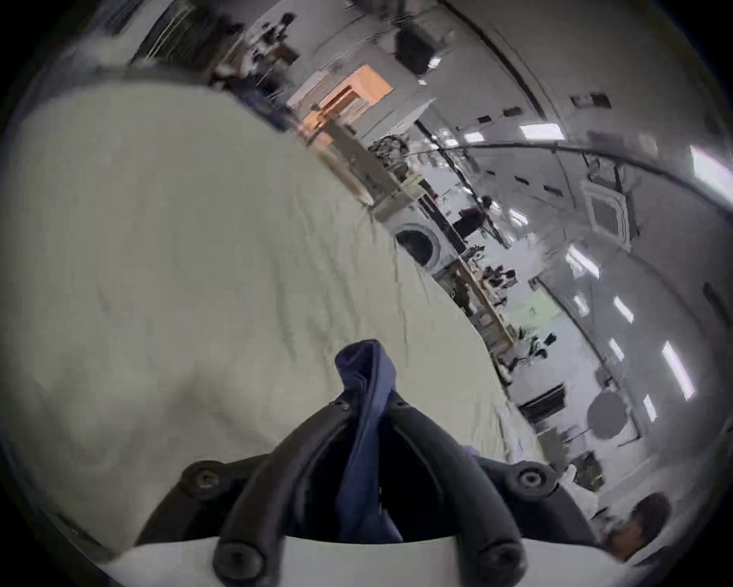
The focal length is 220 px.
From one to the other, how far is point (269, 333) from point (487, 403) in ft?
2.769

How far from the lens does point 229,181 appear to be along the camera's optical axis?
0.293m

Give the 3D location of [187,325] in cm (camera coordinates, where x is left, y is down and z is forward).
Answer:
(17.0, 3.0, 16.1)

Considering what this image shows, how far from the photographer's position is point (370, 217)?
2.909ft

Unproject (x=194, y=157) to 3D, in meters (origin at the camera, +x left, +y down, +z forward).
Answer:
(0.289, -0.230, 0.245)

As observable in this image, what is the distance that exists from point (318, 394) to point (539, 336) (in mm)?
5026

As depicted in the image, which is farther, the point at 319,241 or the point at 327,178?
the point at 327,178

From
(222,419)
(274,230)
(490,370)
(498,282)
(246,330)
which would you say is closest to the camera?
(222,419)

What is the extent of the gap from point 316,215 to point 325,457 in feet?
1.601

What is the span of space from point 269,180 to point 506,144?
20.656 ft

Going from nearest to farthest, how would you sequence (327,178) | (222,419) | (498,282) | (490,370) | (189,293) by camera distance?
(222,419)
(189,293)
(327,178)
(490,370)
(498,282)

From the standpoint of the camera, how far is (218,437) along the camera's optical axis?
13.2cm

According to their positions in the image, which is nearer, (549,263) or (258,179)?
(258,179)

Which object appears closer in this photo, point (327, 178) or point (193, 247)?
point (193, 247)

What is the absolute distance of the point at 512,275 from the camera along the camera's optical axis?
4003 millimetres

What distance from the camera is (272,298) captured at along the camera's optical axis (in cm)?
26.3

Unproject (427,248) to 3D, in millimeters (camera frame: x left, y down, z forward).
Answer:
(-468, -348, 1630)

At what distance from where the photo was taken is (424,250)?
5.406 feet

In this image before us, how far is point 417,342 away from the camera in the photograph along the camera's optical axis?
0.532m

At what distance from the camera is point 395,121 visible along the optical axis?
462.7cm

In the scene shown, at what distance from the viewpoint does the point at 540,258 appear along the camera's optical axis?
18.357ft

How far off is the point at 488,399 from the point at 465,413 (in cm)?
31.9

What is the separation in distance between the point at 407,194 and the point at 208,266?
1505mm
